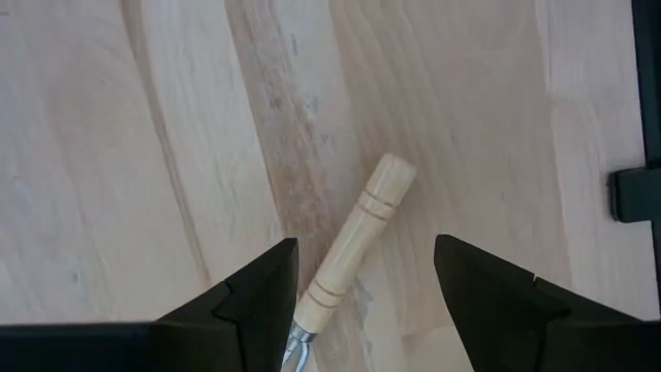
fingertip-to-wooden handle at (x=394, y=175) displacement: Right 2 cm, up 1 cm, forward 4 cm.
